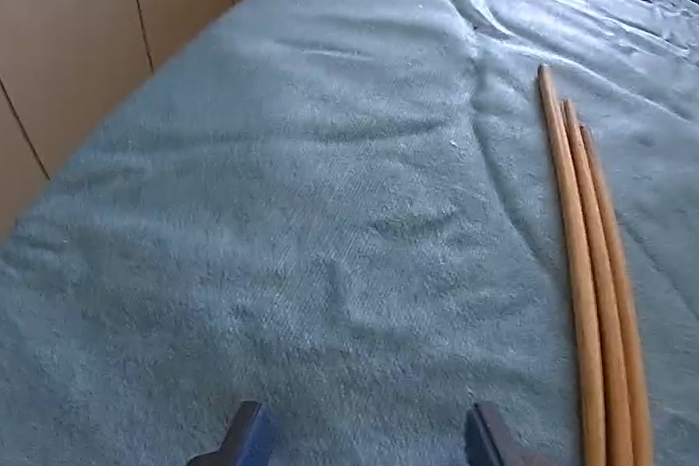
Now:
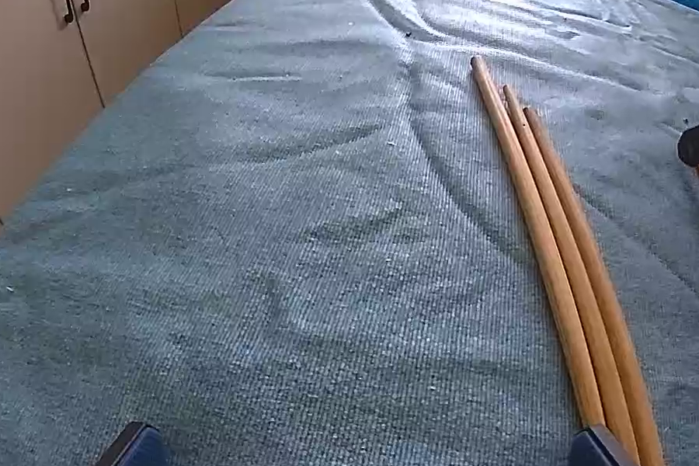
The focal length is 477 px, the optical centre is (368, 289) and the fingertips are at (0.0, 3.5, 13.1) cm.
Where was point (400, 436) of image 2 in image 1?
[435, 430]
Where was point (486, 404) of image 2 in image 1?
[512, 411]
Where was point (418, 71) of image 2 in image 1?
[483, 69]
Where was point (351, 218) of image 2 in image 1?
[411, 216]
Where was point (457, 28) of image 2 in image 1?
[523, 27]
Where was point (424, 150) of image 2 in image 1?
[484, 156]
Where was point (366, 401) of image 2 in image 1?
[410, 394]
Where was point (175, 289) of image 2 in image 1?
[239, 263]
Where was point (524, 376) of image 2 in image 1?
[547, 389]
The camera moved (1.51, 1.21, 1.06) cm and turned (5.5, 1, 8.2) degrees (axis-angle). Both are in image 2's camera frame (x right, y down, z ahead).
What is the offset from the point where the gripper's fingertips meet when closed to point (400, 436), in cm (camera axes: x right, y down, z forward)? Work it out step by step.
Match in image 1: (435, 430)
Lens distortion: small
With the camera's turn undone = (435, 430) rotated by (-5.5, -1, -8.2) degrees = (452, 470)
Disparity in x = 452 − 400 = 52 px
Pixels from centre = 452 − 368 = 84 px
Depth = (focal length × move right − pixels from centre × move ahead) ÷ disparity = (477 × 1.51 − 84 × 1.06) ÷ 52 = (720.27 − 89.04) ÷ 52 = 631.23 ÷ 52 = 12.1 cm
Right of the camera ≈ 0.8 cm
Down from the camera ≈ 3.9 cm
Offset = (right, down, depth) − fingertips = (0.8, 3.9, 12.1) − (0.0, 3.5, 13.1) = (0.8, 0.4, -1.0) cm
Between the fingers? yes
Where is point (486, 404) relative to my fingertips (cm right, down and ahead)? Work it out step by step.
Match in image 1: (512, 411)
Lens distortion: too large to triangulate
Estimated depth ≈ 12.1 cm
Right of the camera = (x − centre x) × depth ÷ focal length = (486 − 368) × 12.1 ÷ 477 = 3.0 cm
Down from the camera = (y − centre y) × depth ÷ focal length = (404 − 289) × 12.1 ÷ 477 = 2.9 cm
Offset = (right, down, depth) − fingertips = (3.0, 2.9, 12.1) − (0.0, 3.5, 13.1) = (3.0, -0.6, -1.0) cm
Between the fingers? maybe
